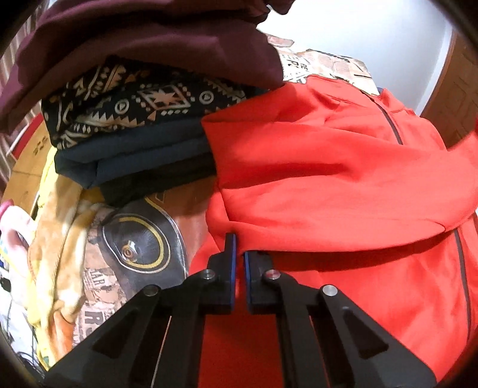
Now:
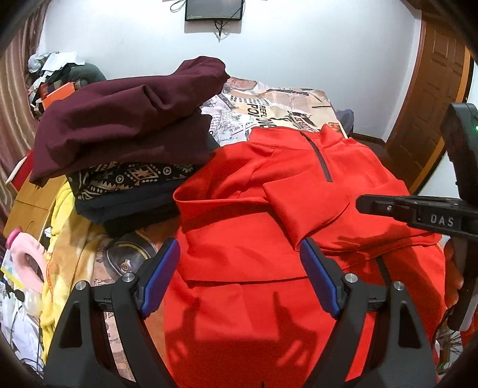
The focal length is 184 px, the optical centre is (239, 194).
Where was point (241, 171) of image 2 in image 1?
[310, 118]
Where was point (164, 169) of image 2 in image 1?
[202, 95]
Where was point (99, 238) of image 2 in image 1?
[94, 209]
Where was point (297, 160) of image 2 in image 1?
[369, 118]
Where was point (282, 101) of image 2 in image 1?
[324, 63]
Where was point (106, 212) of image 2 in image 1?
[100, 170]
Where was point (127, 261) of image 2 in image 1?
[131, 244]
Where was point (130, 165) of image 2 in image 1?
[143, 85]
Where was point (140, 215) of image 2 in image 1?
[153, 173]
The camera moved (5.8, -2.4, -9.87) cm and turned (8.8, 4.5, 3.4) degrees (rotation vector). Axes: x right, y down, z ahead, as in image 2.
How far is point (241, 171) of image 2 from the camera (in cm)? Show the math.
In image 1: (310, 118)
Lens distortion: too large to triangulate
Depth ≈ 30.8 cm
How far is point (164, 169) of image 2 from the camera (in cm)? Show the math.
In image 1: (202, 95)
Lens distortion: too large to triangulate
Depth ≈ 24.0 cm
